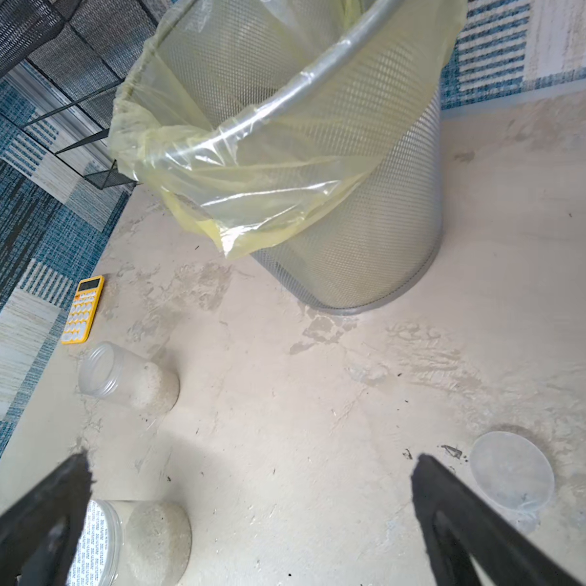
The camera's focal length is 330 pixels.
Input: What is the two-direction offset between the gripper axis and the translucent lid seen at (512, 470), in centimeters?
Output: right: 21.4cm and down: 15.7cm
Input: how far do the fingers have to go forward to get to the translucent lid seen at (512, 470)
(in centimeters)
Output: around 12.0cm
